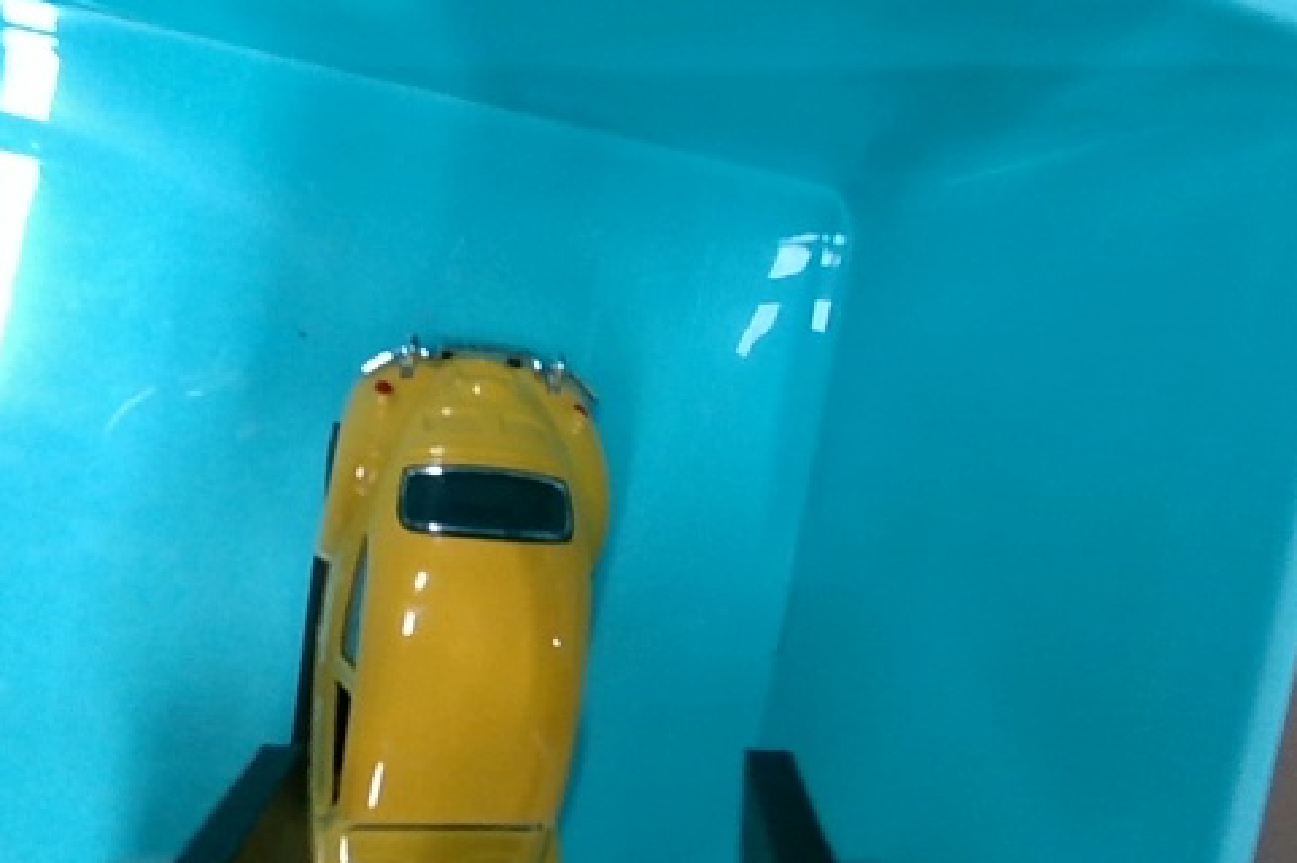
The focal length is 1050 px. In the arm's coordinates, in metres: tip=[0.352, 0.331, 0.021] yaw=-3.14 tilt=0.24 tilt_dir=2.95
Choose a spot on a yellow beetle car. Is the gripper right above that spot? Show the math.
Yellow beetle car: at (457, 672)
Spot straight below the gripper: (525, 795)
Error right in the image ≈ -0.011 m
Error up in the image ≈ 0.024 m
Image right, in the arm's axes = (cos(yaw), sin(yaw)) = (cos(-3.14), sin(-3.14)) = (-1.000, -0.002)
Image up, in the arm's axes = (-sin(yaw), cos(yaw)) = (0.002, -1.000)
Move = error right × image right + error up × image up = -0.011 × (-1.000, -0.002) + 0.024 × (0.002, -1.000) = (0.011, -0.024) m
Goal = tip + move = (0.352, 0.331) + (0.011, -0.024) = (0.363, 0.307) m
Length of the move = √(0.011² + (-0.024)²) = 0.026 m
Lined up (within 0.02 m)? 0.026 ≥ 0.02, so no
